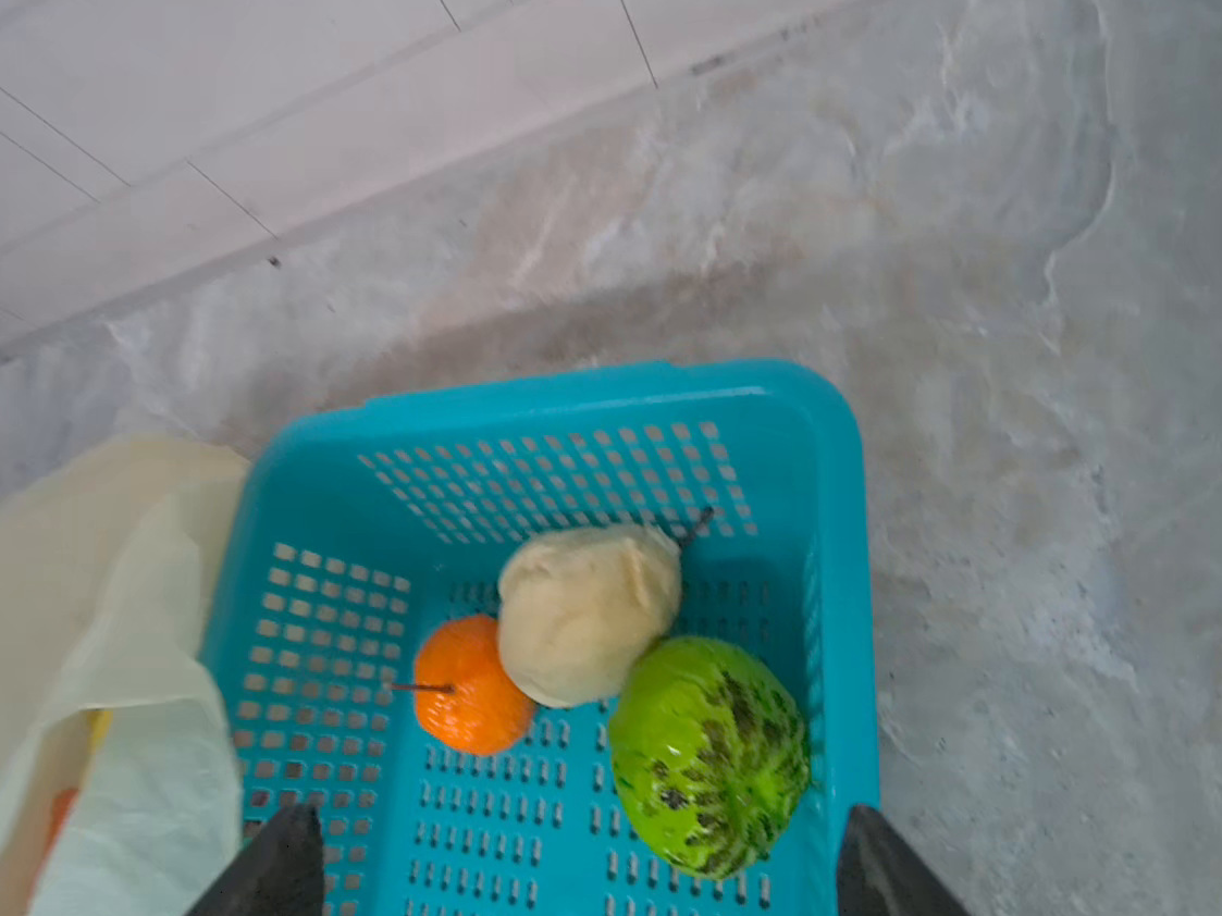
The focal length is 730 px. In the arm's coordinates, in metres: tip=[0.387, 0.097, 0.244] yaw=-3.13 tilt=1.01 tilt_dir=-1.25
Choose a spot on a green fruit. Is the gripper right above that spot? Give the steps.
Green fruit: at (708, 731)
Going straight down, the gripper lands at: (841, 825)
Error right in the picture ≈ -0.027 m
Error up in the picture ≈ 0.026 m
Picture right, in the arm's axes = (cos(yaw), sin(yaw)) = (cos(-3.13), sin(-3.13)) = (-1.000, -0.012)
Picture up, in the arm's axes = (-sin(yaw), cos(yaw)) = (0.012, -1.000)
Move = error right × picture right + error up × picture up = -0.027 × (-1.000, -0.012) + 0.026 × (0.012, -1.000) = (0.027, -0.026) m
Goal = tip + move = (0.387, 0.097) + (0.027, -0.026) = (0.414, 0.071) m
Length of the move = √(0.027² + (-0.026)²) = 0.037 m
Lined up (within 0.02 m)? 0.037 ≥ 0.02, so no
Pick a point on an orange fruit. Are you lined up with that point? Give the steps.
Orange fruit: at (477, 718)
Going straight down, the gripper lands at: (841, 825)
Error right in the picture ≈ -0.139 m
Error up in the picture ≈ 0.041 m
Picture right, in the arm's axes = (cos(yaw), sin(yaw)) = (cos(-3.13), sin(-3.13)) = (-1.000, -0.012)
Picture up, in the arm's axes = (-sin(yaw), cos(yaw)) = (0.012, -1.000)
Move = error right × picture right + error up × picture up = -0.139 × (-1.000, -0.012) + 0.041 × (0.012, -1.000) = (0.139, -0.039) m
Goal = tip + move = (0.387, 0.097) + (0.139, -0.039) = (0.526, 0.058) m
Length of the move = √(0.139² + (-0.039)²) = 0.144 m
Lined up (within 0.02 m)? 0.144 ≥ 0.02, so no
